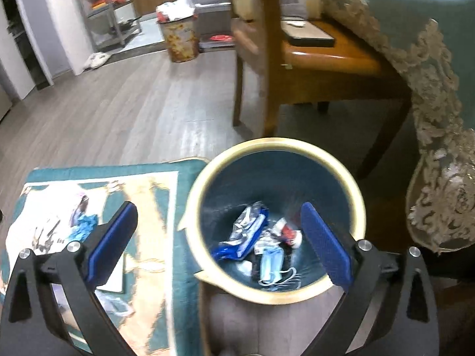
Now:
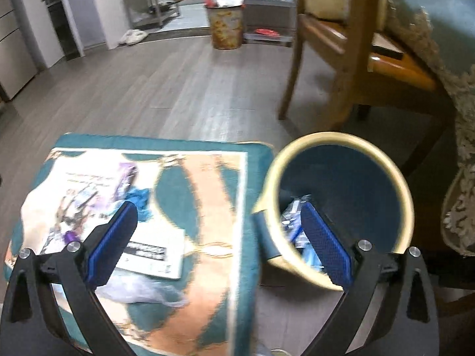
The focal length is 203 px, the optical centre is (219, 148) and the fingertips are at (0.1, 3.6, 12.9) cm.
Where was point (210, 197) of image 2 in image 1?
[146, 217]
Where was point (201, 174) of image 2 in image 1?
[138, 196]
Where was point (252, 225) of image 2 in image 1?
[182, 241]
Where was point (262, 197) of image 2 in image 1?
[185, 215]
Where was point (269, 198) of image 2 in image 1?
[190, 216]
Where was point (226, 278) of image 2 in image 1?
[162, 291]
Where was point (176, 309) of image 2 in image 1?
[125, 318]
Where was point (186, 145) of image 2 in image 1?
[126, 170]
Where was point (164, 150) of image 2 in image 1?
[110, 177]
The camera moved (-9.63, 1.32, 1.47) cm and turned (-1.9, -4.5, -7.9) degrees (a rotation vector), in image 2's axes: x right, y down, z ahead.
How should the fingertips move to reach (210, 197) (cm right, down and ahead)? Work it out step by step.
Same point in image 1: (146, 217)
Lens distortion: too large to triangulate
Depth by eye ~ 30.1 cm
Right of the camera = (x - centre x) * depth / focal length = (210 - 219) * 30.1 / 203 = -1.3 cm
Down from the camera = (y - centre y) * depth / focal length = (197 - 148) * 30.1 / 203 = 7.3 cm
Offset = (right, down, depth) - fingertips = (-1.3, 7.3, 30.1) - (0.1, 3.6, 12.9) = (-1.4, 3.7, 17.2) cm
Between the fingers? no
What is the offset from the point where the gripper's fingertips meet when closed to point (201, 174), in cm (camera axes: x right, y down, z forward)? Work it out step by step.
Same point in image 1: (138, 196)
Lens distortion: too large to triangulate
Depth by eye ~ 32.8 cm
Right of the camera = (x - centre x) * depth / focal length = (201 - 219) * 32.8 / 203 = -2.9 cm
Down from the camera = (y - centre y) * depth / focal length = (174 - 148) * 32.8 / 203 = 4.2 cm
Offset = (right, down, depth) - fingertips = (-2.9, 4.2, 32.8) - (0.1, 3.6, 12.9) = (-3.0, 0.6, 19.9) cm
Between the fingers? no
